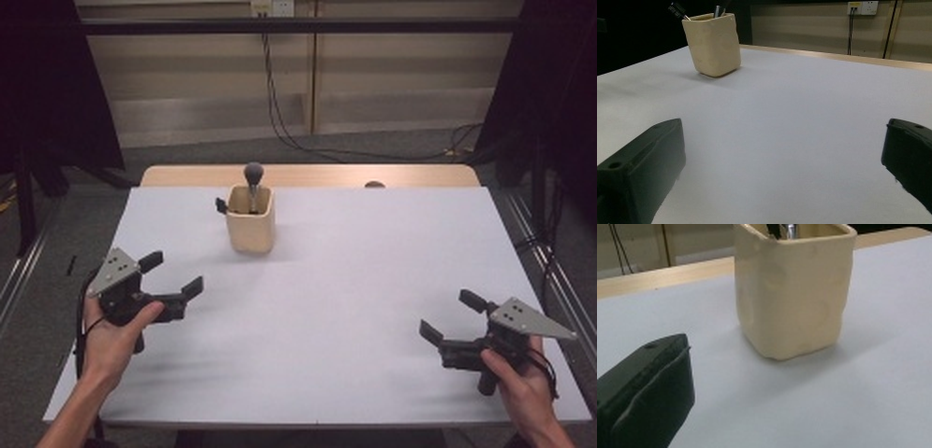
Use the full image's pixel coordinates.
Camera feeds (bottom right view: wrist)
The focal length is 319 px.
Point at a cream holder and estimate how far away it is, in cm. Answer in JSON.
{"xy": [792, 282], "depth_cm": 22.9}
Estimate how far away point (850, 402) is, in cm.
24.5
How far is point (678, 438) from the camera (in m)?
0.205
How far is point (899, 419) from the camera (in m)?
0.235
